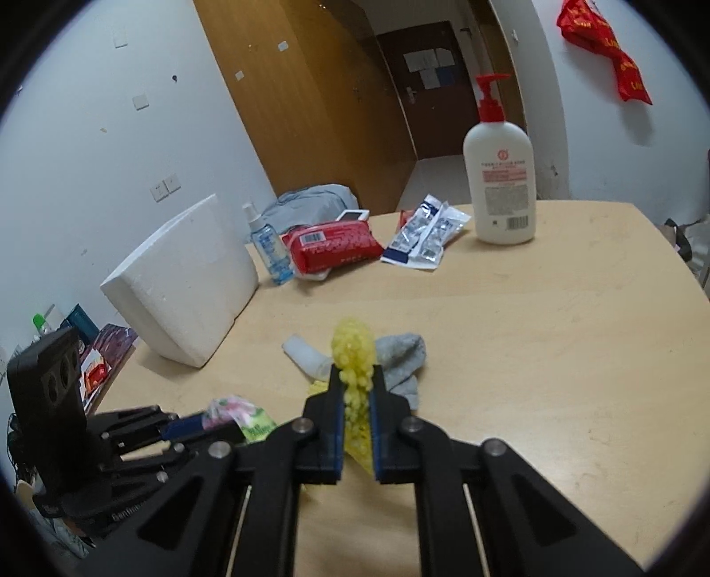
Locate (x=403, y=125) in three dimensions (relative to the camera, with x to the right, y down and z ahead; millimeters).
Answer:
(615, -2301, 2967)

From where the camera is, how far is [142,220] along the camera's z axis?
3.001 ft

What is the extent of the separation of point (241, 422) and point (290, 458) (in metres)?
0.115

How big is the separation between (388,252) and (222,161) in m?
1.492

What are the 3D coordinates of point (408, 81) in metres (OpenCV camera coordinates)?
(0.707, -2.994, 2.740)

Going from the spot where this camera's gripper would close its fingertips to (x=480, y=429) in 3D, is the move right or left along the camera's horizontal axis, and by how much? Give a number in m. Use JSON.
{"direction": "right", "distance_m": 0.083}

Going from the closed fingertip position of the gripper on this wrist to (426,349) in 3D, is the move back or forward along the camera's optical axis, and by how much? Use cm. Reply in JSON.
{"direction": "forward", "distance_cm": 9.4}

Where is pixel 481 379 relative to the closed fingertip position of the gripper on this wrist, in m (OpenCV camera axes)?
(0.093, 0.021, 0.054)

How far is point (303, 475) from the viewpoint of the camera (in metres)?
0.066

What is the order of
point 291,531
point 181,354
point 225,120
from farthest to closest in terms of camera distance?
point 225,120, point 181,354, point 291,531

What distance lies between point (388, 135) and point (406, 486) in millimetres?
2815

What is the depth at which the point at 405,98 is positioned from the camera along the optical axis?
115.21 inches

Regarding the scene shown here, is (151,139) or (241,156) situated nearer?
(151,139)

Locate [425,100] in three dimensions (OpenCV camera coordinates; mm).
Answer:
(947, -2750, 2874)

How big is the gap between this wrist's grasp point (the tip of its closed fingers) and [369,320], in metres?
0.145

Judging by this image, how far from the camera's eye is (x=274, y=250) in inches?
14.47

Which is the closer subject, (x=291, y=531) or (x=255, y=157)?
(x=291, y=531)

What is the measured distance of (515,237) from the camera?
27.5 centimetres

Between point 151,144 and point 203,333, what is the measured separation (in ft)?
4.205

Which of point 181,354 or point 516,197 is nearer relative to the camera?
point 516,197

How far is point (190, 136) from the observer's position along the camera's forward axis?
1080 millimetres

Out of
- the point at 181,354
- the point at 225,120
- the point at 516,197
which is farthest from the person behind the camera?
the point at 225,120

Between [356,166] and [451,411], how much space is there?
1720 mm

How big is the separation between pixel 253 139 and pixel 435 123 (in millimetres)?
2759

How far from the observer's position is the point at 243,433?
154 millimetres

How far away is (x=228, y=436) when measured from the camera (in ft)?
0.491

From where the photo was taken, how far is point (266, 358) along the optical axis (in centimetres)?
28.1
